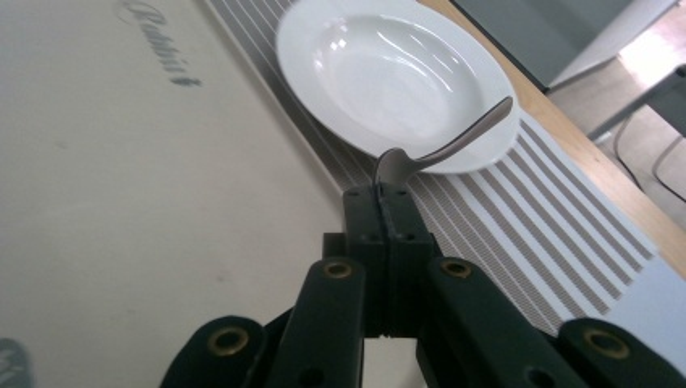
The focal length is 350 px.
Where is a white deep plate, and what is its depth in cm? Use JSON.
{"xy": [393, 76], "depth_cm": 31.2}
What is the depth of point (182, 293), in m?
0.183
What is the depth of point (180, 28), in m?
0.279
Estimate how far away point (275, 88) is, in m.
0.279
